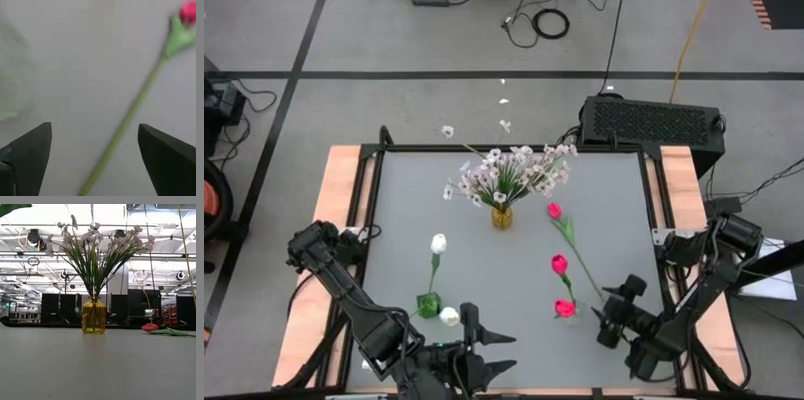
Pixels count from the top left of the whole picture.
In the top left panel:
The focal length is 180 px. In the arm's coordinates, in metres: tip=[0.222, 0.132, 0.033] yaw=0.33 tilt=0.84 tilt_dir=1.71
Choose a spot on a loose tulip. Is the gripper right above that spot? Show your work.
Loose tulip: pixel (192, 11)
Spot straight below the gripper: (78, 147)
Error right in the image ≈ 0.183 m
Error up in the image ≈ 0.220 m
Image right, in the arm's axes = (cos(yaw), sin(yaw)) = (cos(0.33), sin(0.33)) = (0.946, 0.324)
Image up, in the arm's axes = (-sin(yaw), cos(yaw)) = (-0.324, 0.946)
Move = error right × image right + error up × image up = 0.183 × (0.946, 0.324) + 0.220 × (-0.324, 0.946) = (0.102, 0.267) m
Target = tip + move = (0.222, 0.132) + (0.102, 0.267) = (0.324, 0.399) m
Distance to move = √(0.102² + 0.267²) = 0.286 m
Lined up (within 0.02 m)? 0.286 ≥ 0.02, so no
